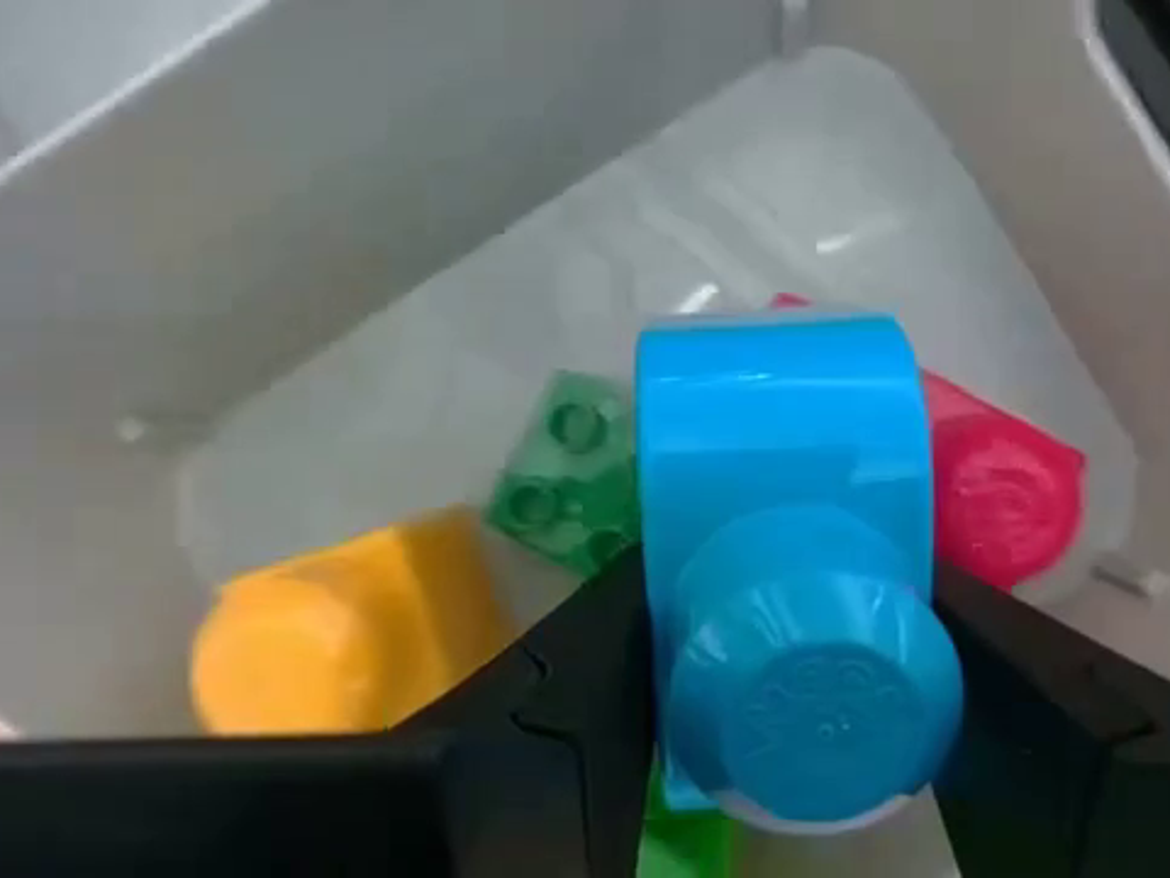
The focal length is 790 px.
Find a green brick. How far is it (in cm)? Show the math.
Position in the image: (559, 476)
Edges: (541, 555), (625, 395)
Apparent size = √((625 - 541)² + (555 - 395)²) = 181 px
Physical size ≈ 3.3 cm
Depth = focal length · physical size / apparent size = 790 · 3.3 / 181 = 14.4 cm
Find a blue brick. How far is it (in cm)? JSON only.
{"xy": [778, 549], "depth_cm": 7.9}
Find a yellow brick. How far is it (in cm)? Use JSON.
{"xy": [320, 640], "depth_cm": 10.7}
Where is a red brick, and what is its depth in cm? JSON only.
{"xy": [1007, 488], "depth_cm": 12.2}
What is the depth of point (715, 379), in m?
0.088
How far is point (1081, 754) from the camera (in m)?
0.060
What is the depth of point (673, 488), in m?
0.085
